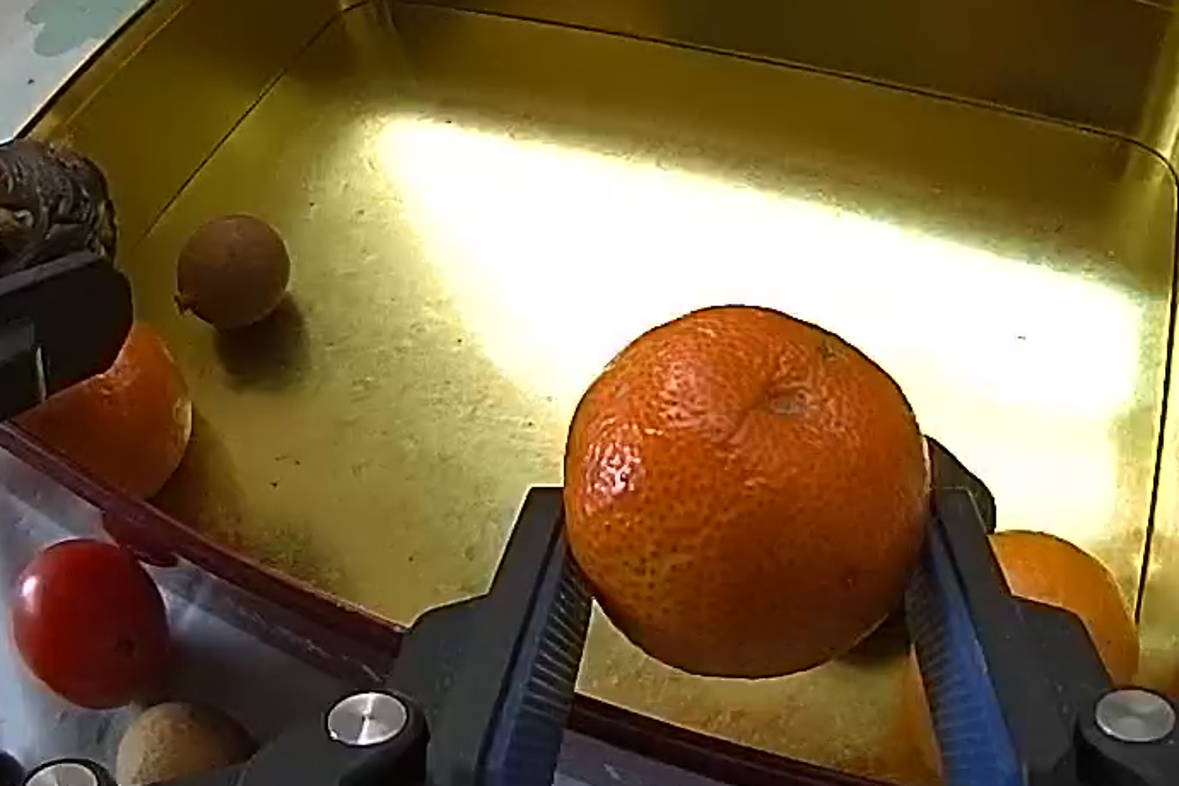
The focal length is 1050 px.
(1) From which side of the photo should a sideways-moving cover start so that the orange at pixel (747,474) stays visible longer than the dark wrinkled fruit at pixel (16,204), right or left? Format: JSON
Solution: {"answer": "left"}
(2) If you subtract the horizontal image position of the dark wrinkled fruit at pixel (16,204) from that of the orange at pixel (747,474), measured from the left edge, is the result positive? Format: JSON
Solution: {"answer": "yes"}
